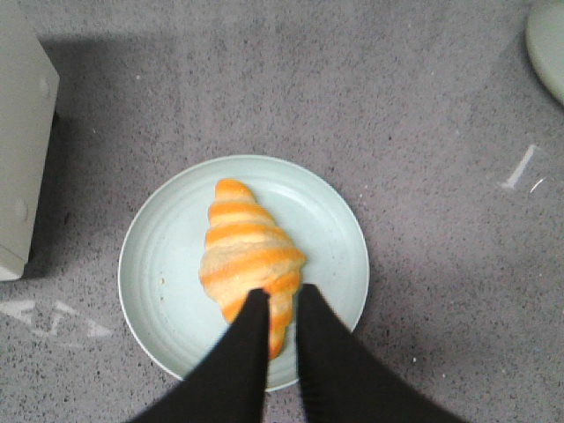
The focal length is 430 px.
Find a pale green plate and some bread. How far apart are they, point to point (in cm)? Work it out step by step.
Pale green plate: pixel (173, 319), depth ~ 35.0 cm
Bread: pixel (249, 255), depth ~ 32.6 cm
Gap across the image ~ 8.4 cm
Depth gap = 35.0 - 32.6 = 2.4 cm
Distance = sqrt(gap across the image**2 + depth gap**2) = sqrt(8.4**2 + 2.4**2) = 8.7 cm
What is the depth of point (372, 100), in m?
0.469
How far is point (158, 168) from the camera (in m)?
0.417
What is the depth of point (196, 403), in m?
0.066
